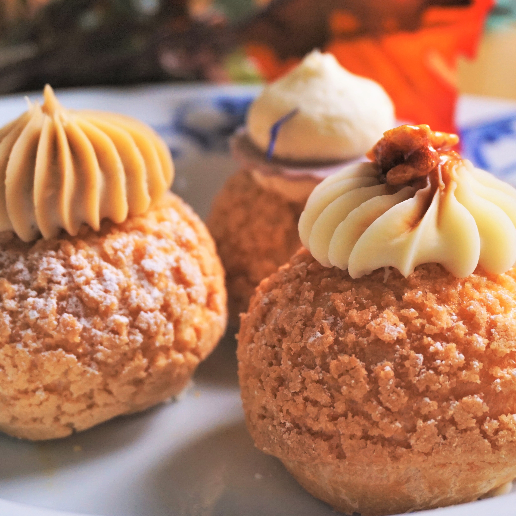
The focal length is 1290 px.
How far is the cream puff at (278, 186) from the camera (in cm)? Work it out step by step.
Edge pixels: (388, 98), (228, 304)
Real size ~ 5.5 cm
Size in pixels = sqrt((388 - 228)**2 + (304 - 98)**2) = 261 px
Depth = focal length * real size / size in pixels = 1290 * 5.5 / 261 = 27.2 cm
